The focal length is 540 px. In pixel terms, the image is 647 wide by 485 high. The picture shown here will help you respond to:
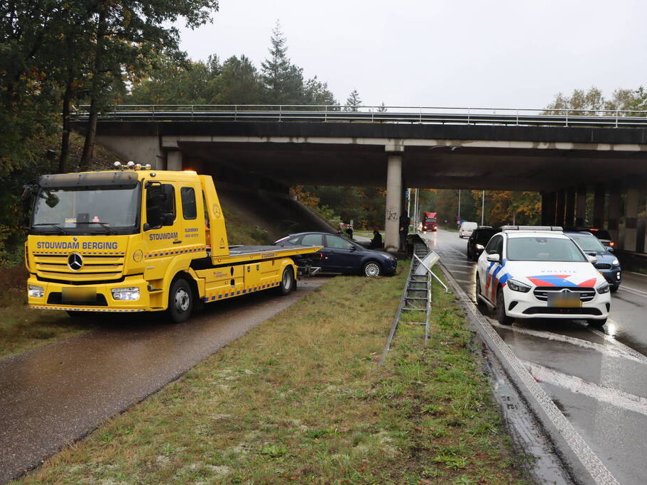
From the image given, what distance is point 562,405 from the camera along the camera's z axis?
5202 millimetres

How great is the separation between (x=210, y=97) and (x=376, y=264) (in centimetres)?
5283

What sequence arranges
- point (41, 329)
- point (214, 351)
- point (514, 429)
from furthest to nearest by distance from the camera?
1. point (41, 329)
2. point (214, 351)
3. point (514, 429)

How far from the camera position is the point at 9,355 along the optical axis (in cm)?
713

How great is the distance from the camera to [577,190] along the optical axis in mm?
39487

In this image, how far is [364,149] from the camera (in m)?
25.7

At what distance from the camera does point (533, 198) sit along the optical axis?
62.1 m

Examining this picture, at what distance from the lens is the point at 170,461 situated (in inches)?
152

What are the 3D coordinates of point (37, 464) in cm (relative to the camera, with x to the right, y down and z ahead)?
(-206, 159, 390)

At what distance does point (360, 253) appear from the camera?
55.3 ft

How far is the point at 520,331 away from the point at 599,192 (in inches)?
1376

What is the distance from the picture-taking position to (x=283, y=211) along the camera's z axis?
35819 millimetres

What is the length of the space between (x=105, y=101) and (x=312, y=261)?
9317mm

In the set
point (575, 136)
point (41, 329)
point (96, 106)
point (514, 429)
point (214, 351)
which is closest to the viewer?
point (514, 429)

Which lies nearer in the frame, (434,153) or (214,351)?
(214,351)

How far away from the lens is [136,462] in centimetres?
383

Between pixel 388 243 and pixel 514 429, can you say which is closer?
pixel 514 429

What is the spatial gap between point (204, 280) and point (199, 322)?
789 millimetres

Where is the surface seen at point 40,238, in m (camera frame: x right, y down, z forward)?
(-4.47, -0.07, 8.55)

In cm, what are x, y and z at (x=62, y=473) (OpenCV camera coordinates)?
(-179, 158, 372)

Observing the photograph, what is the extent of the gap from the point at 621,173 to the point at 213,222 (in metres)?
29.7

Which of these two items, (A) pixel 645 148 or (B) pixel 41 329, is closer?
(B) pixel 41 329

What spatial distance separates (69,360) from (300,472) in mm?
4455
